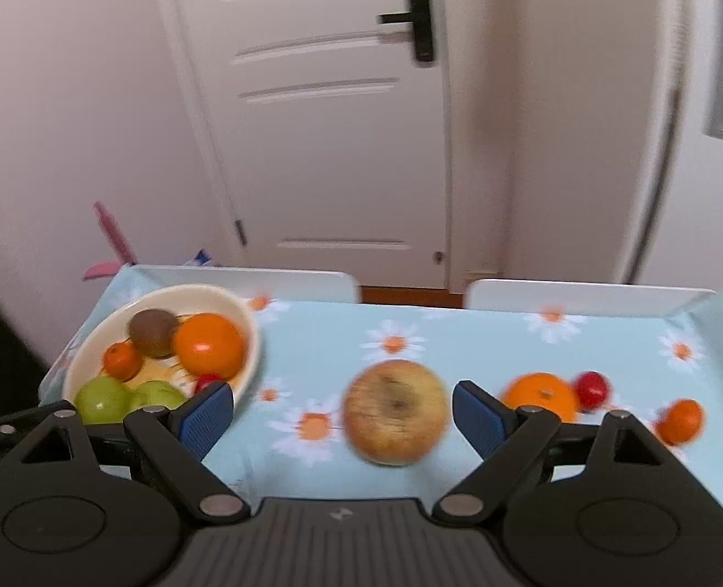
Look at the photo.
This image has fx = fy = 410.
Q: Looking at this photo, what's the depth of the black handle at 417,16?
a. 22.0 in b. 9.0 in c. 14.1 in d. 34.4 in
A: d
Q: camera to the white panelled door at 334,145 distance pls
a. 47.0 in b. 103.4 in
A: a
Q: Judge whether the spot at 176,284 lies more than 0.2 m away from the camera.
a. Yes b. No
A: a
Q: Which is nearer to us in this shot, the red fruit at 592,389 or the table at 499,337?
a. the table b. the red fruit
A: b
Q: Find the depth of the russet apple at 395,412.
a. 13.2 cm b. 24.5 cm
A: b
